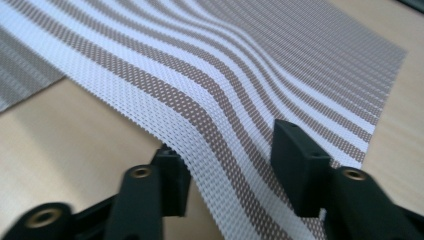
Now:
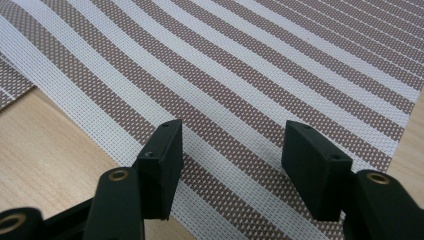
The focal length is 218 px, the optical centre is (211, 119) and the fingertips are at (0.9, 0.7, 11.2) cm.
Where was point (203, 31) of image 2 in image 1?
[197, 43]
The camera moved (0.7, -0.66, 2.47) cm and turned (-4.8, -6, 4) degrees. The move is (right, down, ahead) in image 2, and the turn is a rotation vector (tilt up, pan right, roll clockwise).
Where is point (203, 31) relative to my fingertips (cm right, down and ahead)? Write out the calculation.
Match in image 1: (197, 43)
Lens distortion: too large to triangulate
Depth by eye ~ 15.0 cm
Right of the camera = (x - centre x) * depth / focal length = (203 - 211) * 15.0 / 218 = -0.6 cm
Down from the camera = (y - centre y) * depth / focal length = (31 - 119) * 15.0 / 218 = -6.1 cm
From the fingertips = (right, down, depth) - fingertips = (-0.6, -6.1, 15.0) - (0.9, 0.7, 11.2) = (-1.5, -6.8, 3.8) cm
Between the fingers? no
